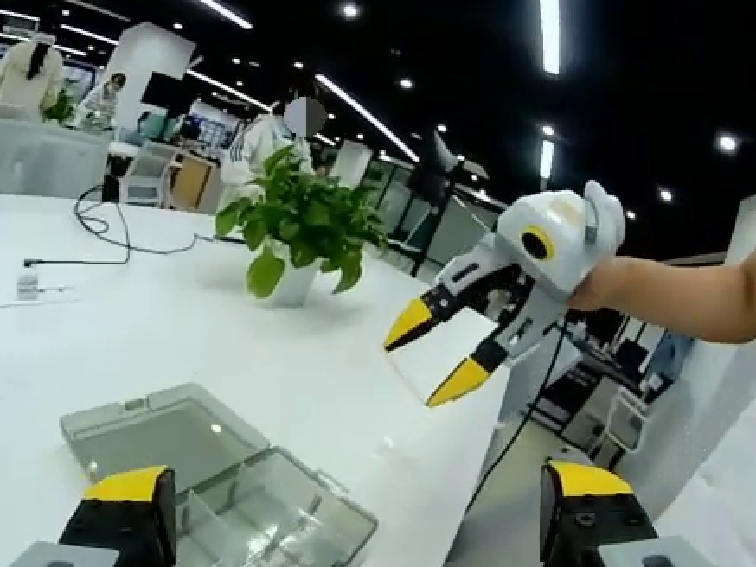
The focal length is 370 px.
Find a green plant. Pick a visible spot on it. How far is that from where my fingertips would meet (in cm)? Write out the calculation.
Where the fingertips would meet: pixel (364, 481), depth ~ 11.6 cm
Green plant: pixel (308, 216), depth ~ 67.4 cm
Ahead = object depth - fingertip depth = 67.4 - 11.6 = 55.8 cm
Right of the fingertips ~ -9.0 cm
Down from the fingertips ~ -23.8 cm
Distance = sqrt(ahead**2 + right**2 + down**2) = sqrt(55.8**2 + (-9.0)**2 + (-23.8)**2) = 61.3 cm
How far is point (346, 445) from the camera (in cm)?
42.9
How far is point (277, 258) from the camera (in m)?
0.68
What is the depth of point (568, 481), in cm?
8.8
